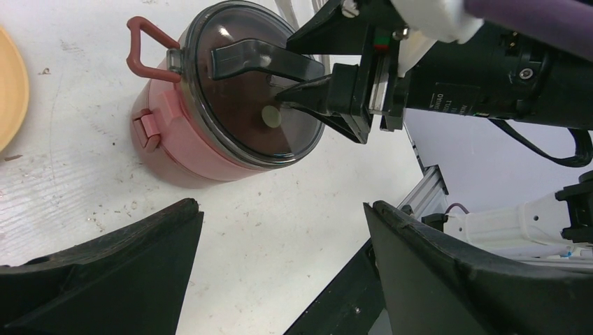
Between the surface at (78, 103) and the surface at (218, 215), the one that lies farther from the camera is the surface at (218, 215).
Between the surface at (199, 218) and the surface at (78, 103), the distance is 26.8 centimeters.
In camera coordinates, the surface at (199, 218) has a depth of 14.8 centimeters.
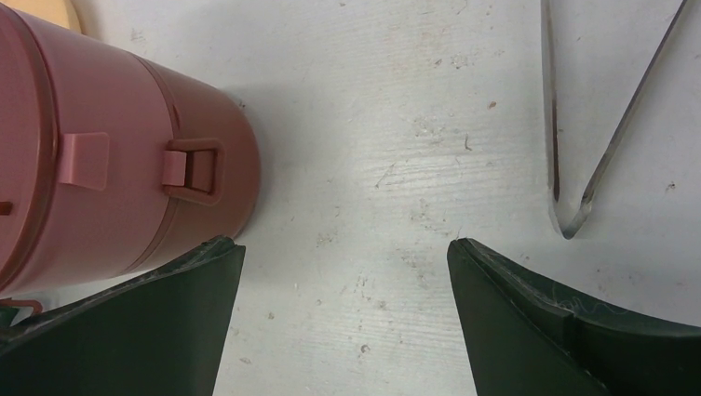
Between the surface at (458, 44) and the surface at (294, 44), the one that lies farther from the camera is the surface at (294, 44).
Between the surface at (570, 181) and the surface at (294, 44), the distance is 21.5 centimeters.
In camera coordinates, the surface at (601, 223) has a depth of 23.0 centimeters.
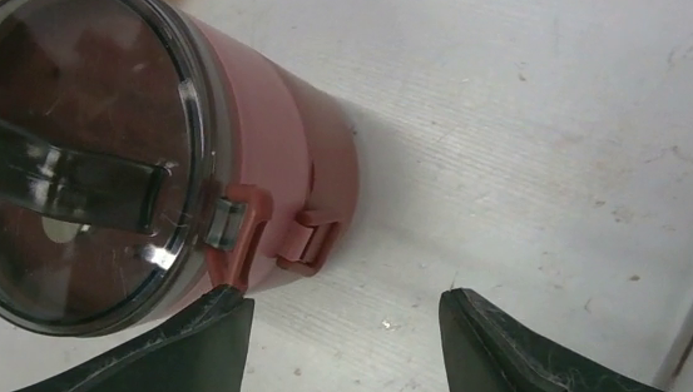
Between the surface at (683, 58) and the surface at (268, 183), the one that lies farther from the camera is the surface at (683, 58).
Between the surface at (63, 308) and the surface at (238, 273), the distance is 9.3 centimeters.
In camera coordinates, the surface at (63, 308) has a depth of 21.3 centimeters.
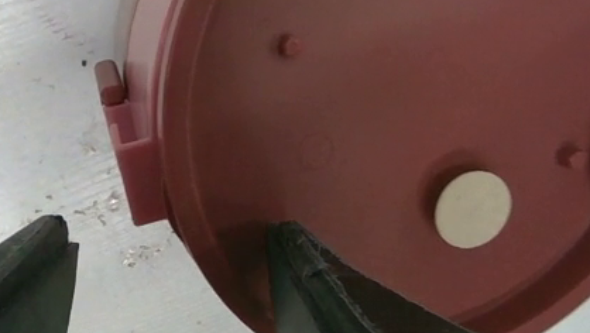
Between the surface at (552, 218) and the surface at (302, 98), the one that lies farther from the camera is the surface at (552, 218).
Between the surface at (552, 218) and the surface at (100, 81), the distance is 14.0 centimeters.
In camera coordinates, the surface at (566, 249) has a depth of 18.9 centimeters.
